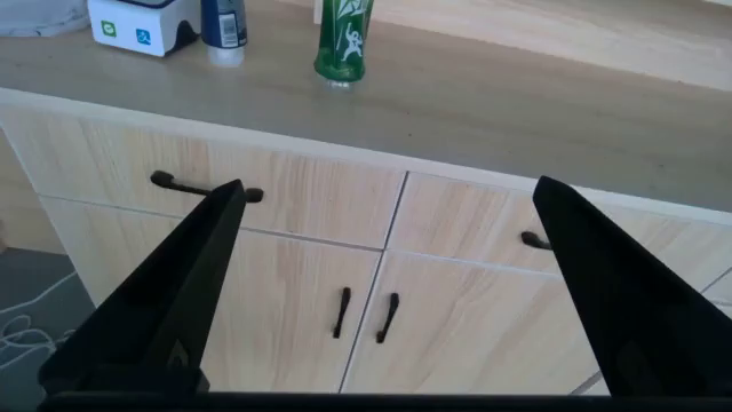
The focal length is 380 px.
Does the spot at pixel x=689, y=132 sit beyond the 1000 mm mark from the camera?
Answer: no
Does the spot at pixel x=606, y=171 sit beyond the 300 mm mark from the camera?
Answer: yes
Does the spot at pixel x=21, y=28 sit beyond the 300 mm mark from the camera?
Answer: yes
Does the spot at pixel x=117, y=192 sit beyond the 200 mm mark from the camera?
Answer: yes
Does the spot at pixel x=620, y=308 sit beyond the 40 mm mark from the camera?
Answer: yes
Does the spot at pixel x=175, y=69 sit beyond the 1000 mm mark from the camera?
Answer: no
